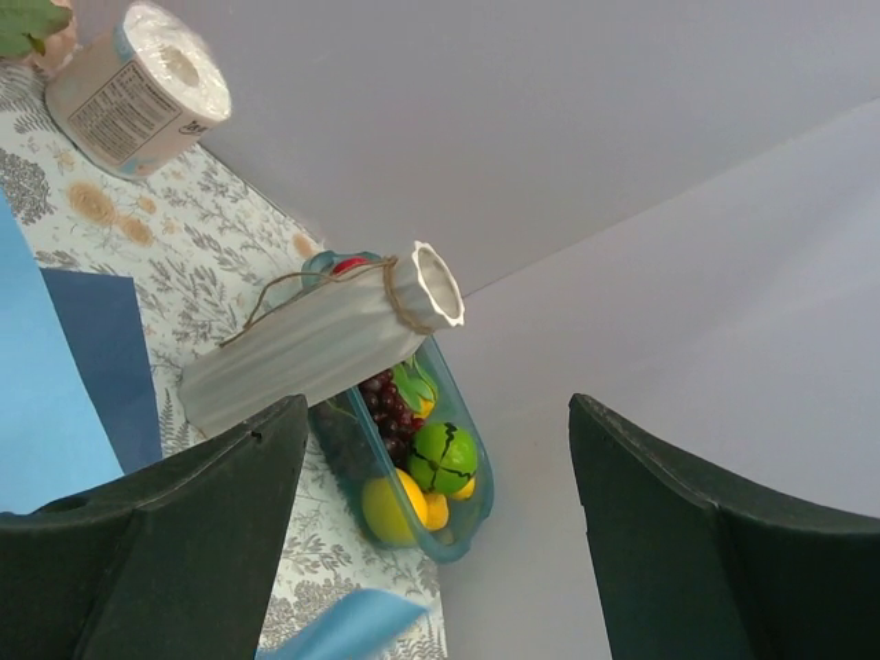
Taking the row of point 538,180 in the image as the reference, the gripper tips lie below it.
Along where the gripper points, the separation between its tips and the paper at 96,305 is 20.2 cm.
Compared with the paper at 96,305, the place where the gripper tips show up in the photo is lower.
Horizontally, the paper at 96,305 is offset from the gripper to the left.
